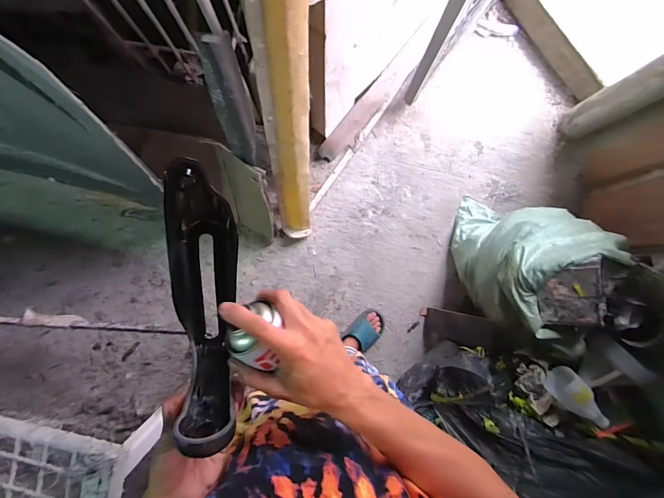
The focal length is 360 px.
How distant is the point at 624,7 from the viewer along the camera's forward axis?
1.31 metres

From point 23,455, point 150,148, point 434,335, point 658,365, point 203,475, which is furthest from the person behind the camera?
point 434,335

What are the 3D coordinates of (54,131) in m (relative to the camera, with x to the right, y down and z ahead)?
(-0.873, -0.368, 1.126)

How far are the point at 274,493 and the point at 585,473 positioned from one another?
95.6 cm

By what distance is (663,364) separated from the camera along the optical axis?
2.744ft

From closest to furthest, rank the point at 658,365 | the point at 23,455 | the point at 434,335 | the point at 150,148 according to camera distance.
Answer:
the point at 23,455, the point at 658,365, the point at 150,148, the point at 434,335

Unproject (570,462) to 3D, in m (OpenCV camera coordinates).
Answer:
(0.612, 0.549, 0.904)

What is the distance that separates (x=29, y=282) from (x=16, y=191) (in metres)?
0.38

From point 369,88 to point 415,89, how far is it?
0.670 feet

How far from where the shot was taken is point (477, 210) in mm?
1489

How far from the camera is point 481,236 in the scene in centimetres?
132.1

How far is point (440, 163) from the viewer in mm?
1480

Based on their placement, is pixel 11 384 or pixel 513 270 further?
pixel 11 384

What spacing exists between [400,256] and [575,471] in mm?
867

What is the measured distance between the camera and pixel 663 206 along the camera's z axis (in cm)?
101.0

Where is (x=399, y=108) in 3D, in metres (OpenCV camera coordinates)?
(0.279, -0.583, 1.479)

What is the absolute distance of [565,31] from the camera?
1391mm

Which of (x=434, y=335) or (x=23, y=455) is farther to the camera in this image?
(x=434, y=335)

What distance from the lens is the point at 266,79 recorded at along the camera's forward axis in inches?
32.82

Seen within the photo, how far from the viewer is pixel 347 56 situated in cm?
112.3

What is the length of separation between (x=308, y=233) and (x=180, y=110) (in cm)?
62.5

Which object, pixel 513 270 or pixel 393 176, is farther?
pixel 393 176

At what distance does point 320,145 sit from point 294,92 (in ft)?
1.98
